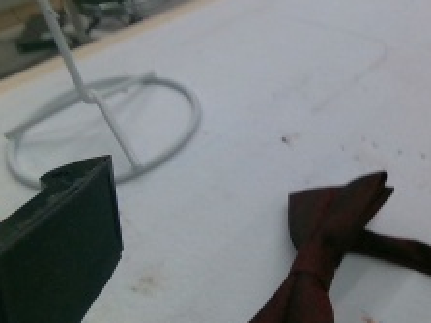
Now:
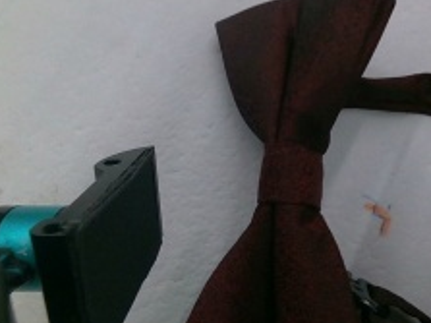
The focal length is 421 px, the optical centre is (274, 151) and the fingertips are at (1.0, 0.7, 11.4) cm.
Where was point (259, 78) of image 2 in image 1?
[306, 216]
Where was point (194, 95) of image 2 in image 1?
[265, 231]
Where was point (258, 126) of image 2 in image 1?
[298, 238]
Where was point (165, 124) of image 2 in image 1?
[241, 243]
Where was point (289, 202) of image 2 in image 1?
[308, 273]
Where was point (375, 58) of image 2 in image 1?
[385, 232]
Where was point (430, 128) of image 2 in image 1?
[417, 279]
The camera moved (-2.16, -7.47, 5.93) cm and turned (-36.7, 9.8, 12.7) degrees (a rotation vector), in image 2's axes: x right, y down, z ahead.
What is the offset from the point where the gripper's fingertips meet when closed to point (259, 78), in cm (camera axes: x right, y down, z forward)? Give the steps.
Match in image 1: (306, 216)
Lens distortion: small
With the camera's turn undone = (306, 216) rotated by (36.7, -9.8, -12.7) degrees = (213, -72)
Shift in y = -72 - 78 = -150 px
Pixels from centre = -72 - 151 = -223 px
Depth = (focal length * move down - pixels from centre * move ahead) / shift = (421 * (-7.47) - (-223) * 5.93) / (-150) = (-3144.87 - (-1322.39)) / (-150) = -1822.48 / (-150) = 12.1 cm
Right of the camera = (x - centre x) * depth / focal length = (259 - 274) * 12.1 / 421 = -0.4 cm
Down from the camera = (y - centre y) * depth / focal length = (78 - 151) * 12.1 / 421 = -2.1 cm
From the fingertips = (right, down, depth) - fingertips = (-0.4, -2.1, 12.1) - (1.0, 0.7, 11.4) = (-1.4, -2.8, 0.7) cm
If I closed now, would that point be between the fingertips? no
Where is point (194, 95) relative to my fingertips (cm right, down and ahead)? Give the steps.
Match in image 1: (265, 231)
Lens distortion: small
With the camera's turn undone = (265, 231) rotated by (36.7, -9.8, -12.7) degrees = (173, -44)
Shift in y = -44 - 95 = -139 px
Pixels from centre = -44 - 151 = -195 px
Depth = (focal length * move down - pixels from centre * move ahead) / shift = (421 * (-7.47) - (-195) * 5.93) / (-139) = (-3144.87 - (-1156.35)) / (-139) = -1988.52 / (-139) = 14.3 cm
Right of the camera = (x - centre x) * depth / focal length = (194 - 274) * 14.3 / 421 = -2.7 cm
Down from the camera = (y - centre y) * depth / focal length = (95 - 151) * 14.3 / 421 = -1.9 cm
From the fingertips = (right, down, depth) - fingertips = (-2.7, -1.9, 14.3) - (1.0, 0.7, 11.4) = (-3.7, -2.6, 2.9) cm
If I closed now, would that point be between the fingertips? no
